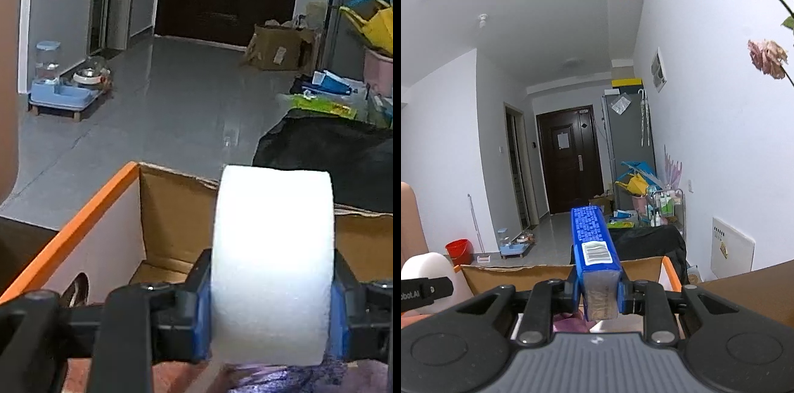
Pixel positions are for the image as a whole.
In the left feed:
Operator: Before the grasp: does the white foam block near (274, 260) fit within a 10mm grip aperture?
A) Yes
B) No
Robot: B)
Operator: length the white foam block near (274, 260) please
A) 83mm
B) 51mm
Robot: B)
